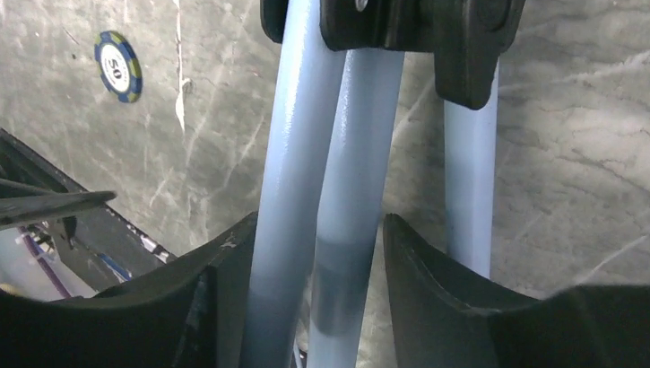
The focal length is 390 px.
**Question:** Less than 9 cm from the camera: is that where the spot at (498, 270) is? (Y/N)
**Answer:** N

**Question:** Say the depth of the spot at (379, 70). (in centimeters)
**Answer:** The depth is 9.7 cm.

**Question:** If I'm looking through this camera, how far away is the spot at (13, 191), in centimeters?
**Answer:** Somewhere near 16.5 cm.

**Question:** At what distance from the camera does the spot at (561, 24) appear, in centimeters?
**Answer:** About 9.8 cm from the camera.

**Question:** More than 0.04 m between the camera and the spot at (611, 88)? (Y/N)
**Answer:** Y

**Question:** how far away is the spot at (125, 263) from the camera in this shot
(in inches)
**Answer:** That's 13.0 in.

